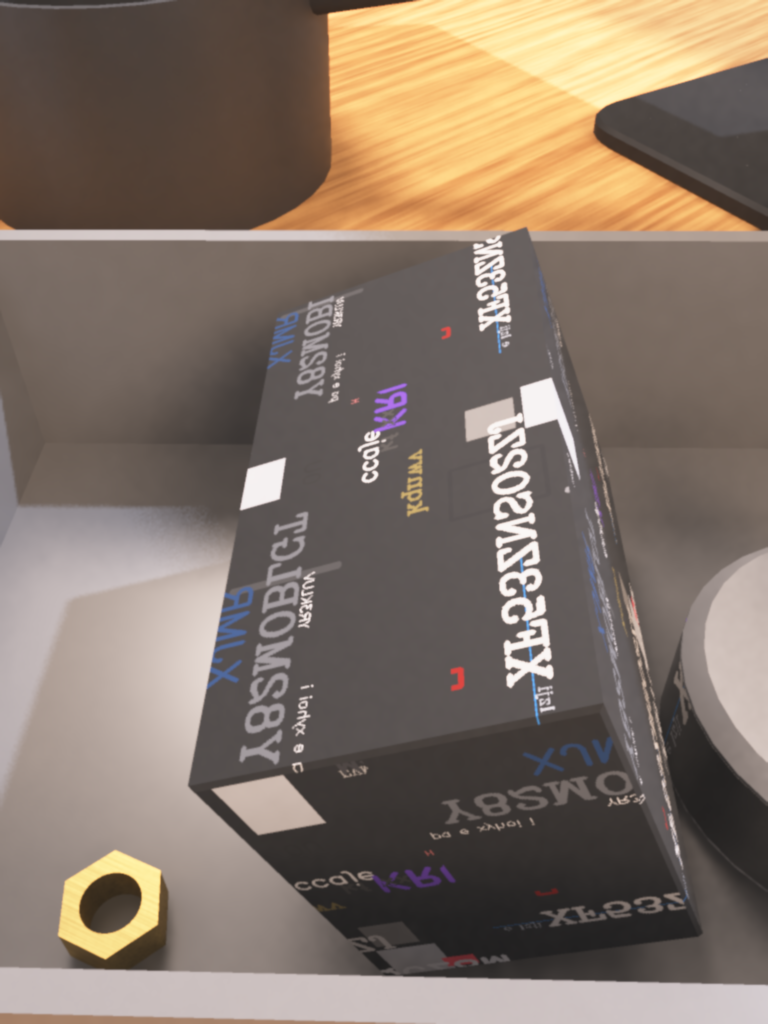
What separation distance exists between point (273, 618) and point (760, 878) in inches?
4.65

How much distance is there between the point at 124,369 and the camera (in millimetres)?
291

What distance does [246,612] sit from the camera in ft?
0.542

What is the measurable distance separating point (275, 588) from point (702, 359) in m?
0.172

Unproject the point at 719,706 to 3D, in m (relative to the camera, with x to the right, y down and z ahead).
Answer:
(0.068, 0.040, 0.197)

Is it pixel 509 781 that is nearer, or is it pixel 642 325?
pixel 509 781

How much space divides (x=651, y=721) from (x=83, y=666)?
0.142 metres

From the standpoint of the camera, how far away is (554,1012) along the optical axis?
0.395ft

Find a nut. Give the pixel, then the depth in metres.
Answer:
(102, 889), 0.201 metres

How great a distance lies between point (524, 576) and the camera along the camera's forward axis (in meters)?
0.146

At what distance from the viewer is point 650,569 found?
27.0cm

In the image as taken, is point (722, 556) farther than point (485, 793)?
Yes

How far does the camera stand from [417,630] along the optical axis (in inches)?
5.80

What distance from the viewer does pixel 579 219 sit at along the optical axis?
0.421 m

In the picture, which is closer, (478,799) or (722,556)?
(478,799)

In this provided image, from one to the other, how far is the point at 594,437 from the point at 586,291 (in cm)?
4.6

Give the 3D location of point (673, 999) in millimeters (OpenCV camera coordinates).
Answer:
(36, 61, 121)

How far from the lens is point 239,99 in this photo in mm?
379
